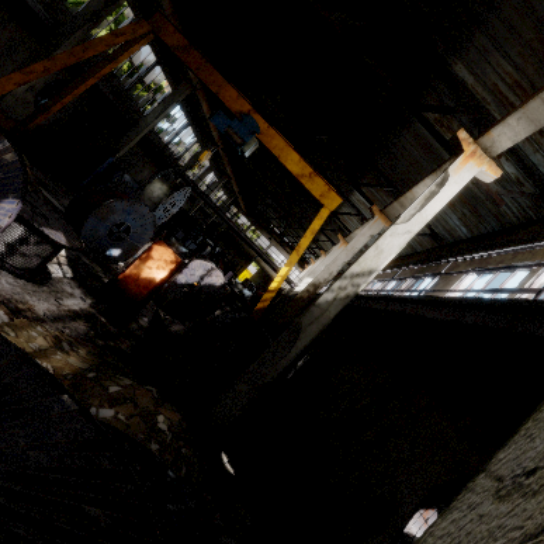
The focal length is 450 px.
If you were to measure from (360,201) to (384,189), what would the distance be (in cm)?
550

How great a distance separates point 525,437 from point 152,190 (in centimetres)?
1596

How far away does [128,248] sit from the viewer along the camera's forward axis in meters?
13.2

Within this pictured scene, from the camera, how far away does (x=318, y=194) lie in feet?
55.0

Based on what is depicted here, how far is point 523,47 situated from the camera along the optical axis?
8.38 m

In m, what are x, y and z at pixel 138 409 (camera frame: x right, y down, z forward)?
(-1.70, 1.81, 6.05)

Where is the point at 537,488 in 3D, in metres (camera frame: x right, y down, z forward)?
(0.59, 0.48, 0.91)

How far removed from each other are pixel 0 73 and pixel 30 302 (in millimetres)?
17027

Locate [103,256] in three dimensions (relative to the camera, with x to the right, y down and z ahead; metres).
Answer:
(-4.46, -0.37, 12.90)

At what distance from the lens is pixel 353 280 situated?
8653 mm

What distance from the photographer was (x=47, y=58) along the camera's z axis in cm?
1603

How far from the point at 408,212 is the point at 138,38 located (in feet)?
43.7

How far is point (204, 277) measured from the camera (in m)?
14.4

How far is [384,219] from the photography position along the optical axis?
16726mm

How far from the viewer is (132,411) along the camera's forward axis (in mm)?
5999

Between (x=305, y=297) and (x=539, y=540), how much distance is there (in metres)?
15.8

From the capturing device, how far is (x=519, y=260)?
10.6 m

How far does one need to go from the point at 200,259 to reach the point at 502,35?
32.4 feet
